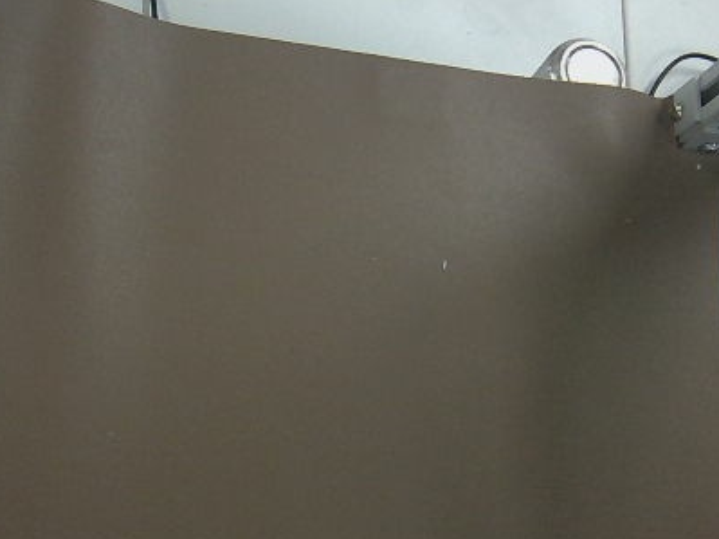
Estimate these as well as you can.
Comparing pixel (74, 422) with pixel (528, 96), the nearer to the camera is pixel (74, 422).
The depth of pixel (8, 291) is 36.5 centimetres.
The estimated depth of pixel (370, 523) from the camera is 37.1 centimetres.
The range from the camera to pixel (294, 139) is 41.7 centimetres.
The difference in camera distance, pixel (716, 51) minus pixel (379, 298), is 22.9 centimetres.
